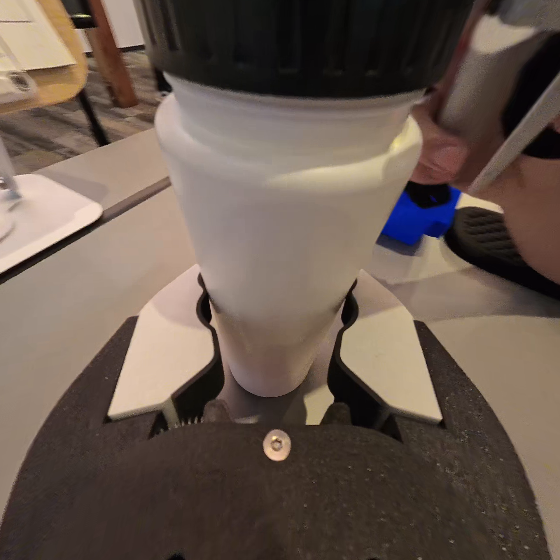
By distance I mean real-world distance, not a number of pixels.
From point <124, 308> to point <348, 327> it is 223 millimetres.
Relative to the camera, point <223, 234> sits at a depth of 62 millimetres.
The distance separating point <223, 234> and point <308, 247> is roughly 23 millimetres.
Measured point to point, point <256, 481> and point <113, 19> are 5419 millimetres apart.
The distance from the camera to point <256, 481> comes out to 44 millimetres.
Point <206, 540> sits 38 millimetres from the camera.
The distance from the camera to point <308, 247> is 61 millimetres.
